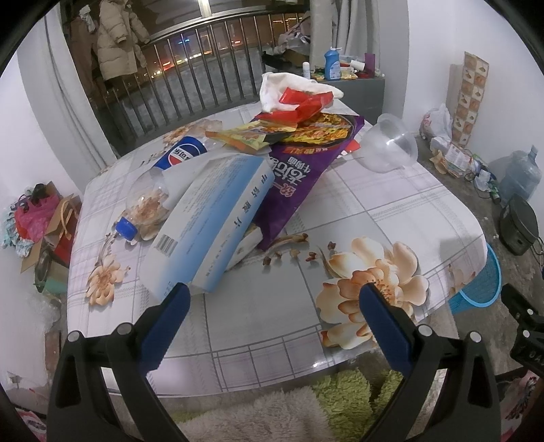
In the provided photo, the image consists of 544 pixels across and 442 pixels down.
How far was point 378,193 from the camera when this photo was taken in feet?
0.801

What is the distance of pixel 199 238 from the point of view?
0.163 metres

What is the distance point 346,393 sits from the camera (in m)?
0.128

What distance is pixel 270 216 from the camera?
213 mm

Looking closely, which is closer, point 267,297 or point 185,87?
point 267,297

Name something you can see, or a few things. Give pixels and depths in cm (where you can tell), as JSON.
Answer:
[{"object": "clear plastic bowl", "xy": [390, 143]}, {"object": "blue cap", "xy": [125, 229], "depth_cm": 21.7}, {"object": "purple foil noodle bag", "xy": [299, 169], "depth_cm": 21.6}, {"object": "flower-print grey-checked cloth", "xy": [374, 211], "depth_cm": 22.7}, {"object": "white crumpled cloth", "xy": [289, 83], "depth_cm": 25.0}]

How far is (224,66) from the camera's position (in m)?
1.684

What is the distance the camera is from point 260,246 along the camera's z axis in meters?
0.215

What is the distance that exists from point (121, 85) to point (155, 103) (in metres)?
0.490

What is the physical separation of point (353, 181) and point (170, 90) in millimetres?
2332

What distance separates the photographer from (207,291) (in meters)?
0.164

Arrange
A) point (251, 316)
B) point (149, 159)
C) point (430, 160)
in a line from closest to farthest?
point (251, 316)
point (149, 159)
point (430, 160)

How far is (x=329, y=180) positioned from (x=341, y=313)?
176 mm

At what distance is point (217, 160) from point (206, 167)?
0.53 inches

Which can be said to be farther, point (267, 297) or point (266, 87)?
point (266, 87)

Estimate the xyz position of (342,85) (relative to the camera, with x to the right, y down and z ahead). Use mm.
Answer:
(379, -758, 870)

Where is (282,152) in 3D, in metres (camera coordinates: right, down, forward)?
(0.012, -0.087, 0.229)

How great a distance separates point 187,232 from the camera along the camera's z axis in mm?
171
